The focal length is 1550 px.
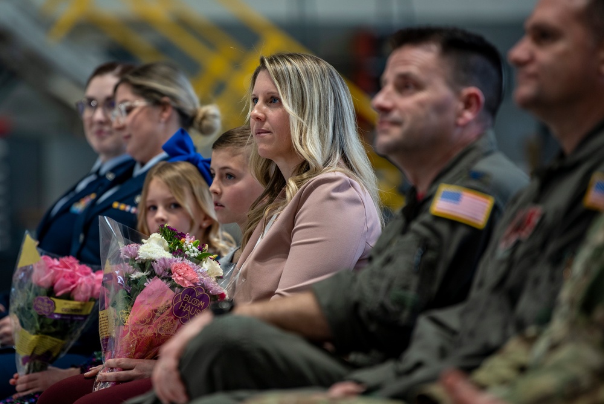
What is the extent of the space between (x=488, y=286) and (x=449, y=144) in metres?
0.61

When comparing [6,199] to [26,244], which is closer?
[26,244]

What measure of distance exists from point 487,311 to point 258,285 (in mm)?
1737

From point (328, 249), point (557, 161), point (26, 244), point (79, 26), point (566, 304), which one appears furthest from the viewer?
point (79, 26)

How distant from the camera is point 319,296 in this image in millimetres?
3354

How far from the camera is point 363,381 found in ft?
9.62

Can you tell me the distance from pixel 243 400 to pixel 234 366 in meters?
0.17

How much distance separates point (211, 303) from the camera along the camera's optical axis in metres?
4.48

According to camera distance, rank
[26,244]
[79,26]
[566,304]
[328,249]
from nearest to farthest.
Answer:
[566,304] → [328,249] → [26,244] → [79,26]

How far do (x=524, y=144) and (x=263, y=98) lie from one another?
11.5m

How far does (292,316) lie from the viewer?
331 centimetres

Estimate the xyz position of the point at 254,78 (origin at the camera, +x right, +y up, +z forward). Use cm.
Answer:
(-16, 41, 517)

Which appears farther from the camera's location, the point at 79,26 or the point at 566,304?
the point at 79,26

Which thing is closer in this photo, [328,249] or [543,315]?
[543,315]

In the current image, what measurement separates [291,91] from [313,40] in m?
11.6

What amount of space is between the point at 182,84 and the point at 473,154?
11.8 feet

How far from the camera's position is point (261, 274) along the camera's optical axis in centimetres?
454

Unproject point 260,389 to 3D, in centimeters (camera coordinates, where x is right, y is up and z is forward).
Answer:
(-8, -37, 304)

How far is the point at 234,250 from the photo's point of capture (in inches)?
218

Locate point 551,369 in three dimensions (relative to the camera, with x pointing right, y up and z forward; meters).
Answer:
(0.38, -0.25, 2.35)

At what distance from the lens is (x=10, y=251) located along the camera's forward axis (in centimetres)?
1230

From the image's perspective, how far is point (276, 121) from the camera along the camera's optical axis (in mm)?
4797

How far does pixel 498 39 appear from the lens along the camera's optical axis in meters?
16.7
